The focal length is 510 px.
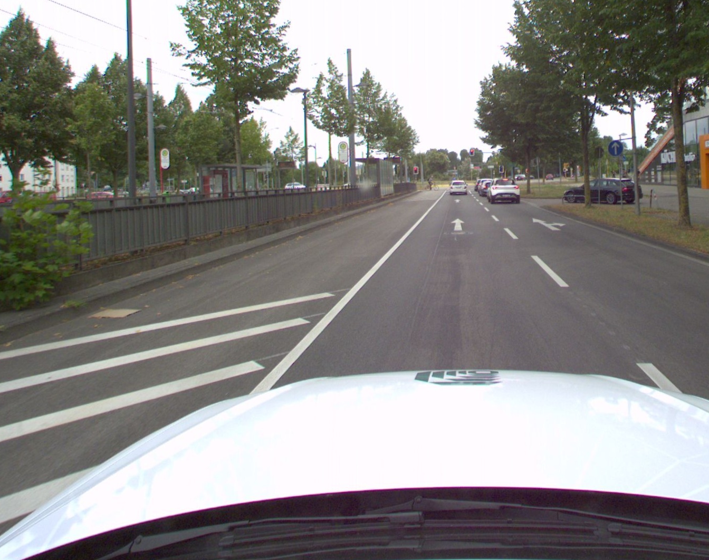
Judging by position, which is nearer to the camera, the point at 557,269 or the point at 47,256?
the point at 47,256

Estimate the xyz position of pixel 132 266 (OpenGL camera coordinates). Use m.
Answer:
(-3.35, 0.29, -8.89)

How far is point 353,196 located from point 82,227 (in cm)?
1933

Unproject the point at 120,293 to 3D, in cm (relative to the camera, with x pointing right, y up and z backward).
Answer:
(-303, -10, -771)

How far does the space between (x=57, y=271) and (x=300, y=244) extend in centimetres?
655

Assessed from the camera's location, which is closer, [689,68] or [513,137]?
[689,68]

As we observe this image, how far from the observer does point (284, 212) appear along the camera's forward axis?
16056 millimetres

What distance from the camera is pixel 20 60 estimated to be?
3761 centimetres

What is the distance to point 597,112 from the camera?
1886 centimetres

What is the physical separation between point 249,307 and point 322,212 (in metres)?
13.5

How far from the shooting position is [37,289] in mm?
6939

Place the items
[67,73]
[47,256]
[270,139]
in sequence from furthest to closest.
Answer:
[270,139] > [67,73] > [47,256]

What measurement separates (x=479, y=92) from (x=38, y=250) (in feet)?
130

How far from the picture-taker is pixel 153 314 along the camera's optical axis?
6.81 m

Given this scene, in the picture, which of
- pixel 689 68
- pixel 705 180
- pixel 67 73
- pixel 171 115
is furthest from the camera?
pixel 171 115

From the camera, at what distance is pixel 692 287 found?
254 inches

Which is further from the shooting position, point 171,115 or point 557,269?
point 171,115

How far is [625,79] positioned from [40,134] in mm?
37414

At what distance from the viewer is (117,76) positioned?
45080 mm

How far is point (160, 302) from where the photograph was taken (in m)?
7.41

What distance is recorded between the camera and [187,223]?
10.7 meters

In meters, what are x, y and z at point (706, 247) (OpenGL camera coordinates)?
(6.67, 0.50, -8.77)

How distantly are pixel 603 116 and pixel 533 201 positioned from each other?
10974mm
